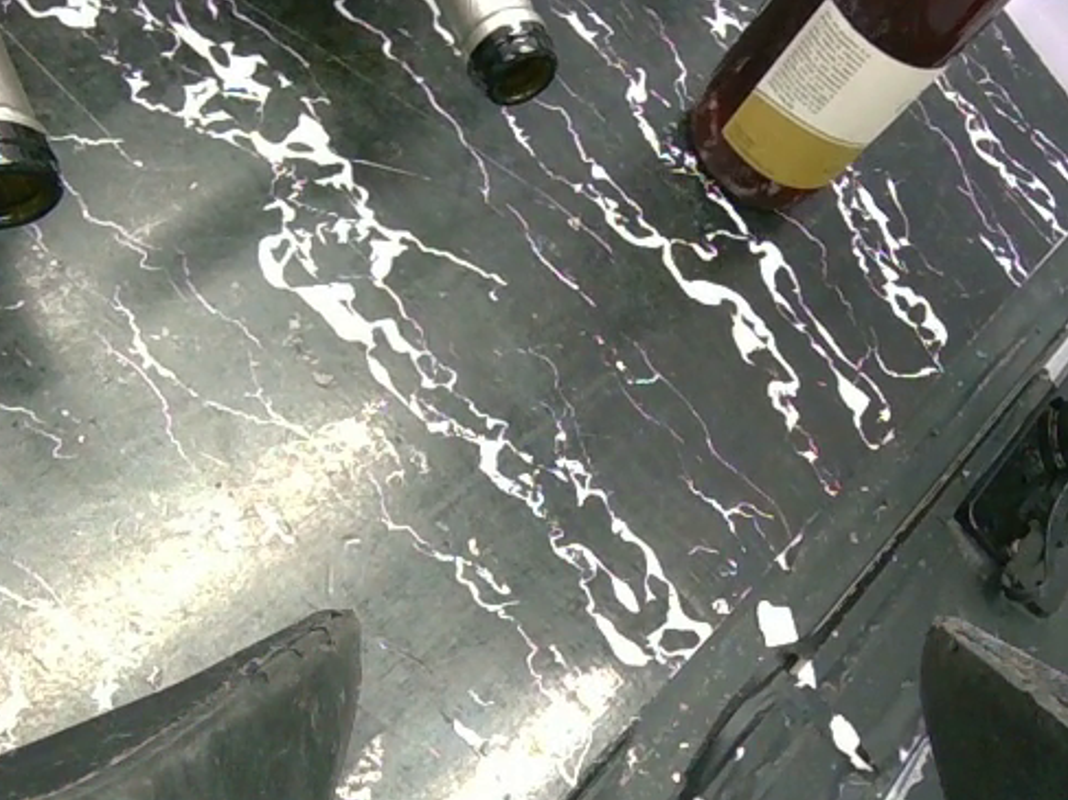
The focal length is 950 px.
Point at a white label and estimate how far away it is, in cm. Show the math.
Position in the image: (841, 86)
Edge pixels: (790, 46), (898, 114)
Size in pixels = √((898 - 790)² + (114 - 46)²) = 128 px
True size ≈ 5.5 cm
Distance = focal length · true size / size in pixels = 950 · 5.5 / 128 = 40.8 cm
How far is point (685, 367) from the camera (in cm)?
40.7
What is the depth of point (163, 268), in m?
0.31
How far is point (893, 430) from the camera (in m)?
0.46
